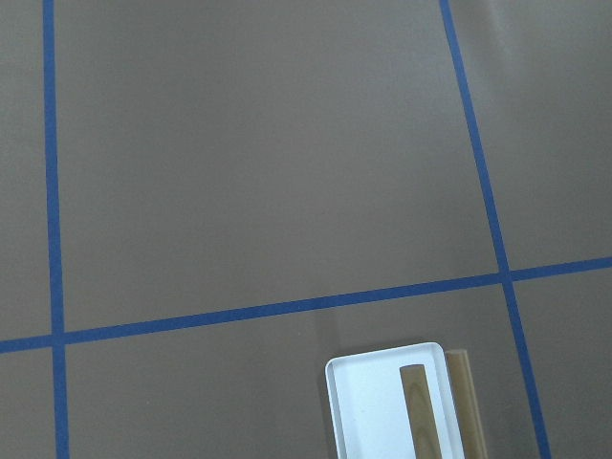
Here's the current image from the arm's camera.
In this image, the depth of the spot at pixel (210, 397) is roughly 371mm.
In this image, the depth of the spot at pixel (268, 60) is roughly 439mm.
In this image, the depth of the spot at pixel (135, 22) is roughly 432mm.
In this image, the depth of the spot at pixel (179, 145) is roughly 412mm.
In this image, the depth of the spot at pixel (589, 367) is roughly 410mm.
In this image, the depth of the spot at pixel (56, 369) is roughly 364mm.
